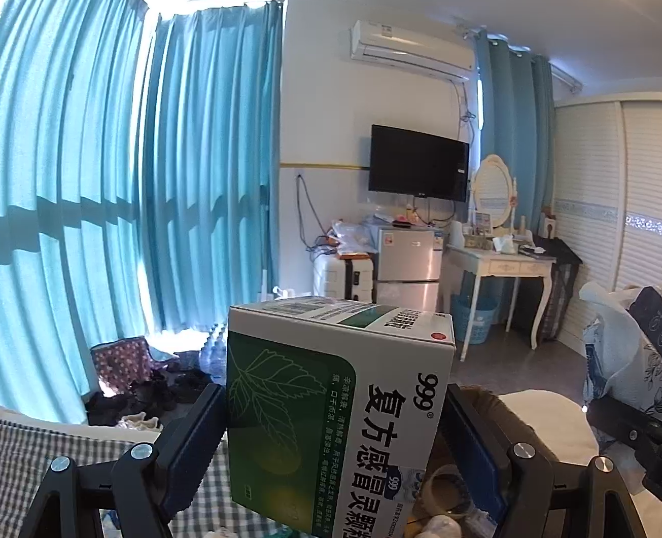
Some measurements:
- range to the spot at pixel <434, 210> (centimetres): 206
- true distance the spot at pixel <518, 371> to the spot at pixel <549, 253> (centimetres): 88
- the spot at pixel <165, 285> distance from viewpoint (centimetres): 191
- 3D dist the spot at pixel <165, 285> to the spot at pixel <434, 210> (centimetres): 190
